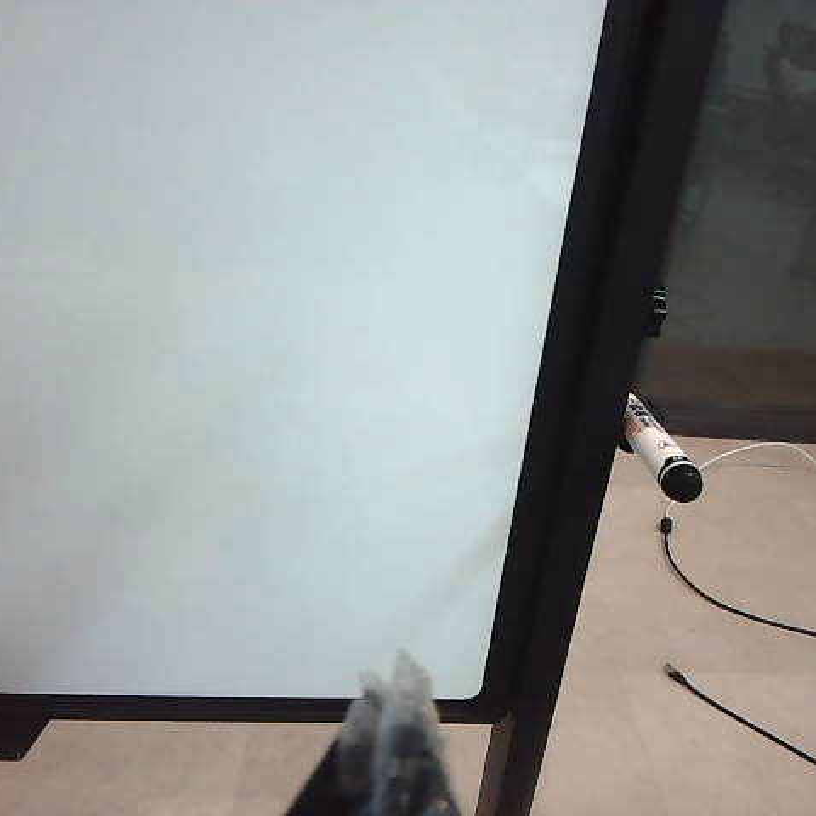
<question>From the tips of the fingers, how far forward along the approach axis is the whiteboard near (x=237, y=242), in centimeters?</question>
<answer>21.2</answer>
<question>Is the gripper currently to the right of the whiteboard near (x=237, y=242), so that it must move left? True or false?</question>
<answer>True.</answer>
